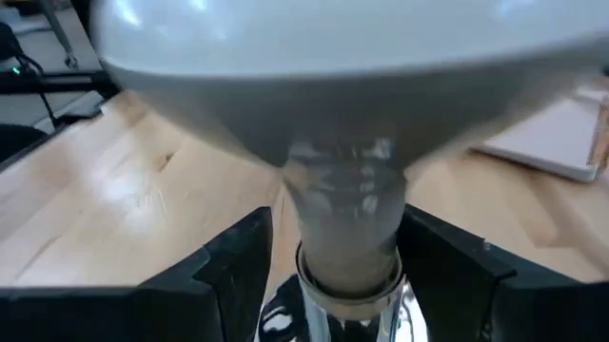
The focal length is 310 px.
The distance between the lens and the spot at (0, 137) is 42.6cm.
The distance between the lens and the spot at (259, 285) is 8.7cm.
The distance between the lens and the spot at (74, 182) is 31.1cm.
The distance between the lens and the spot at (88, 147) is 37.0cm.
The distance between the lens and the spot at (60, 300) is 3.5cm.
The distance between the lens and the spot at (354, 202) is 6.5cm.
